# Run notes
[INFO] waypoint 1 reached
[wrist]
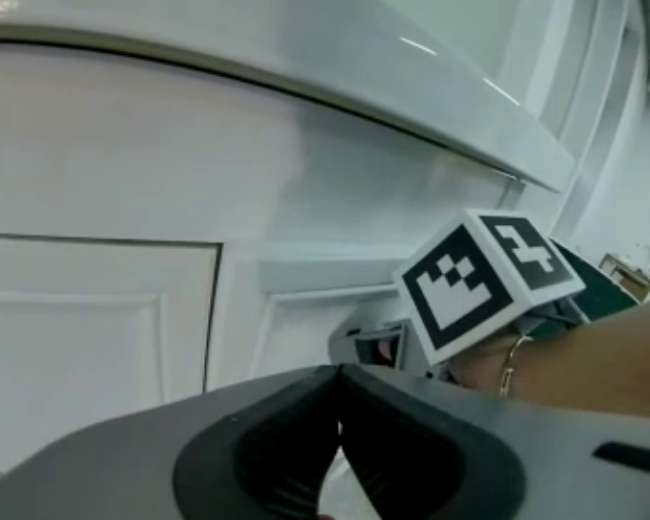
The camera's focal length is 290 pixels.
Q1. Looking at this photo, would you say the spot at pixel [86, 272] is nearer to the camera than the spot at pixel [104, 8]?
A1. No.

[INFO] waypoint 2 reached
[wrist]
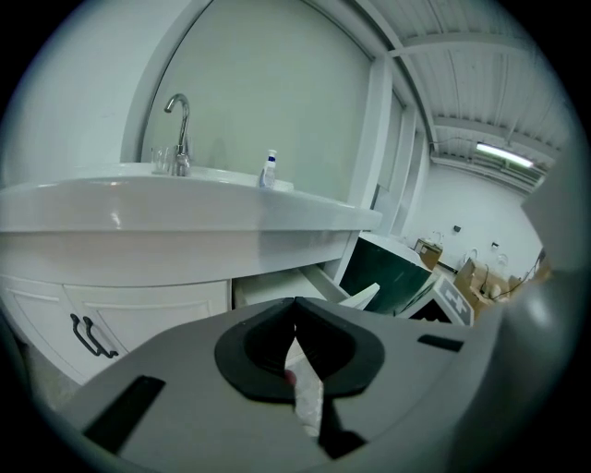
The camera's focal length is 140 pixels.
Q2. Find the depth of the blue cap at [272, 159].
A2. 20.7 in.

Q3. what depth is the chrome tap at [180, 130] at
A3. 12.7 in.

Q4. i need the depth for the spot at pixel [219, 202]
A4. 4.7 in.

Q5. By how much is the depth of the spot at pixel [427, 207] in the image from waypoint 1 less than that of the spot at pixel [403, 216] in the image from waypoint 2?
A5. 76.7 in.

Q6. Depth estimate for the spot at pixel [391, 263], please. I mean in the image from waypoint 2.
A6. 17.1 in.

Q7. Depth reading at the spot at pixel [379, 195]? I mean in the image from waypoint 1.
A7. 7.8 in.

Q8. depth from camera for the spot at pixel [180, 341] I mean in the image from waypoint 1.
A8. 7.2 in.

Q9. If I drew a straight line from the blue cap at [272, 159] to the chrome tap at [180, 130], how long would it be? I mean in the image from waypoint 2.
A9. 14.2 in.

